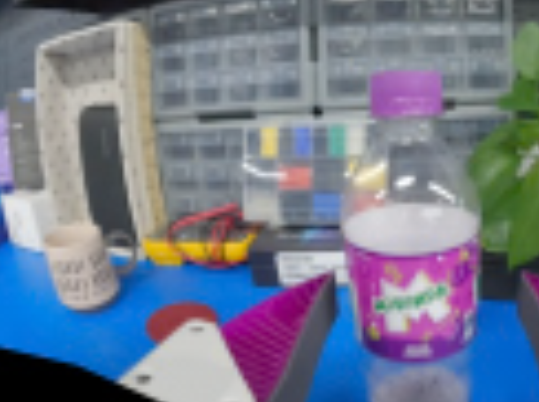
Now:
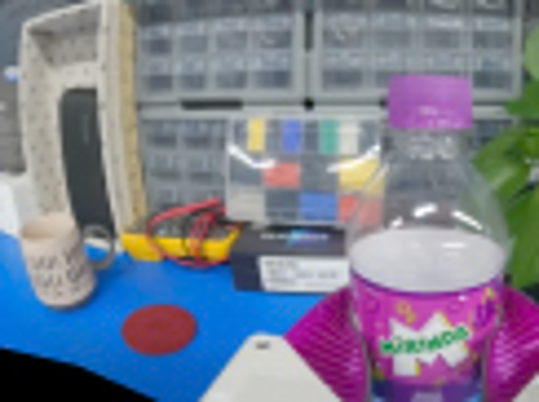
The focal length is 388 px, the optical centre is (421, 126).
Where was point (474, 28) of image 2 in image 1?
[468, 33]
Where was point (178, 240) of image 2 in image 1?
[199, 244]
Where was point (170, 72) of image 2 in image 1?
[184, 88]
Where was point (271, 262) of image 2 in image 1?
[288, 258]
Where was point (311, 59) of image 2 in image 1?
[318, 70]
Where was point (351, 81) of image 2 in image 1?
[355, 88]
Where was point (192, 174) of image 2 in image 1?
[209, 182]
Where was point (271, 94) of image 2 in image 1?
[282, 104]
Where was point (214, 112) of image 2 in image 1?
[228, 123]
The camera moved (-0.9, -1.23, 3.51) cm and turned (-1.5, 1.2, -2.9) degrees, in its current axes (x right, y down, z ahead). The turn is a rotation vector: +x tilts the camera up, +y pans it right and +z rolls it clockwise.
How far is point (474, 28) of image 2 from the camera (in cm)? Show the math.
Same point in image 1: (468, 33)
Lens distortion: small
Without the rotation = (468, 33) rotated by (1.5, -1.2, 2.9) degrees = (465, 25)
Parallax in x = 465 - 474 = -9 px, too small to triangulate
Depth ≈ 48.8 cm
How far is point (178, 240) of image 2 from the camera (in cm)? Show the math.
Same point in image 1: (199, 244)
Lens distortion: too large to triangulate
Depth ≈ 39.8 cm
